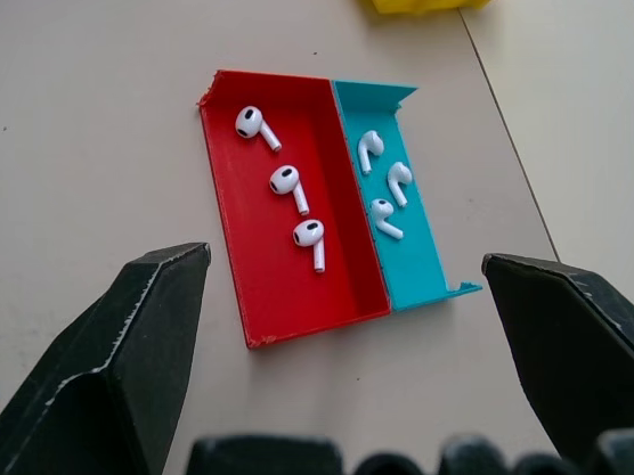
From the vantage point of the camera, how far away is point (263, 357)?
0.228m

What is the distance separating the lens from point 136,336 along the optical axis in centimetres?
6.4

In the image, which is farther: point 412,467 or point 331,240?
point 331,240

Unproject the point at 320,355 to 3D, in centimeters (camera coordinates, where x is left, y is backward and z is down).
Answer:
(-0.2, -24.3, 6.4)

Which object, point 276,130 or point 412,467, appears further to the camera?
point 276,130

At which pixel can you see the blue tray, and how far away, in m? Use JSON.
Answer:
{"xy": [411, 252], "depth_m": 0.295}

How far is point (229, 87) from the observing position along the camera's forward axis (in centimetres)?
24.6

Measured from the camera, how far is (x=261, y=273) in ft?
0.796

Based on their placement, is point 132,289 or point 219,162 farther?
point 219,162

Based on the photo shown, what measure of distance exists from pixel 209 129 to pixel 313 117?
6.7cm

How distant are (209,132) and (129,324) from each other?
204 millimetres

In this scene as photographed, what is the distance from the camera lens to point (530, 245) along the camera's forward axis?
1.195 ft

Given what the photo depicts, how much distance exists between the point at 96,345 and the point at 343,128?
0.222 metres

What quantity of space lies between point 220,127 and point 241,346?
124 millimetres

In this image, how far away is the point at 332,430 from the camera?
230 mm

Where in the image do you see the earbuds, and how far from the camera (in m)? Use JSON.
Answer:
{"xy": [297, 187], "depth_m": 0.264}

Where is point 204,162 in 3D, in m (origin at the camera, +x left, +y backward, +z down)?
(0.063, -0.250, -0.042)

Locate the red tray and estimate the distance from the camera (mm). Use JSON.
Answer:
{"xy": [230, 223], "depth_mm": 244}

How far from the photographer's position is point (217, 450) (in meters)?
0.051

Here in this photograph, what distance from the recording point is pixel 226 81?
0.242 meters
